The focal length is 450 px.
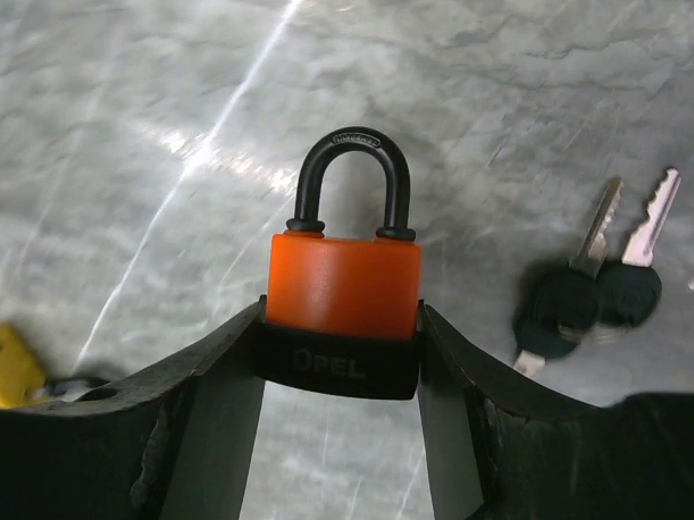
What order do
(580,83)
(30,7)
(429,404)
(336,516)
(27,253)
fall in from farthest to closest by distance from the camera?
1. (336,516)
2. (27,253)
3. (30,7)
4. (580,83)
5. (429,404)

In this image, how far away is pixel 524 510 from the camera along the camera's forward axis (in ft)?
0.17

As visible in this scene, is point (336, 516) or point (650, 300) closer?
point (650, 300)

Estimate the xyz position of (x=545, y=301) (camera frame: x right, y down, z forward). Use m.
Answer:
(0.066, 0.014, 0.147)

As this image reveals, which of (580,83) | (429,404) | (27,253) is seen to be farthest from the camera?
(27,253)

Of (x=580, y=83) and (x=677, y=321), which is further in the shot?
(x=677, y=321)

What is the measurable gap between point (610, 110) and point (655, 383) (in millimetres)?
102

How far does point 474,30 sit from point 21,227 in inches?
7.54

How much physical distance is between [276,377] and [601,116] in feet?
0.39

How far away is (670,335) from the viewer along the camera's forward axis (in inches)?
6.00

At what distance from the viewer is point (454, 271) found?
15.8 centimetres

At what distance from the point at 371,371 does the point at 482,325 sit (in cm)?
6.7

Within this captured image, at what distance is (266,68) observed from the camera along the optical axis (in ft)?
0.47

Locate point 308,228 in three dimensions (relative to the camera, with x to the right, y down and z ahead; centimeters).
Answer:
(-1.1, -0.9, 12.5)

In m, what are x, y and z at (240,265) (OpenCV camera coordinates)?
(-0.041, 0.002, 0.175)

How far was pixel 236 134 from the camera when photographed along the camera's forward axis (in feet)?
0.50

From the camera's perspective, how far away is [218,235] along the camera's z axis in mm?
171

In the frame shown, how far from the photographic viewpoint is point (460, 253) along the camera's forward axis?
15.5 centimetres

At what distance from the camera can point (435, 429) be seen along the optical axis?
0.09 meters

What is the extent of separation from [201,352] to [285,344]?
26mm

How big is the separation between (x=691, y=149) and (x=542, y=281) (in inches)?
2.27

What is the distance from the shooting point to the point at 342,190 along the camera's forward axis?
154mm

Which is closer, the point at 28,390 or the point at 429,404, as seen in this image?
the point at 429,404
